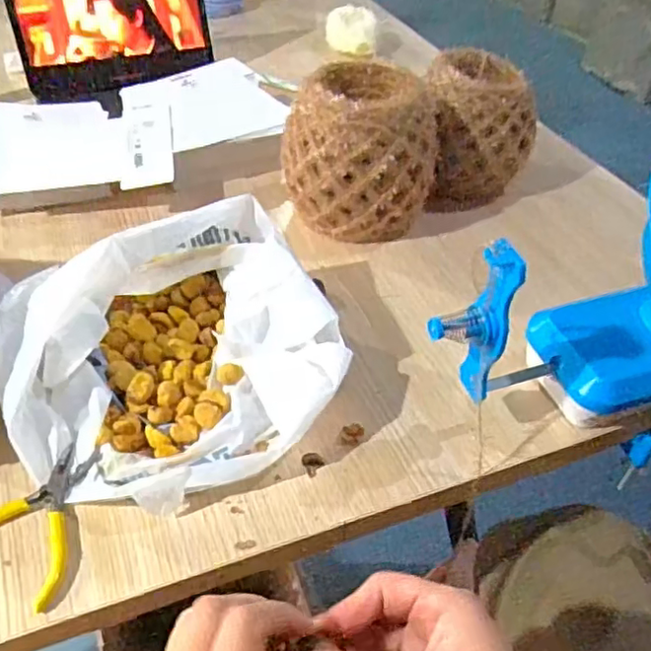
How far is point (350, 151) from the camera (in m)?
0.584
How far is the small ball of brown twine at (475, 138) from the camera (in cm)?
70.3
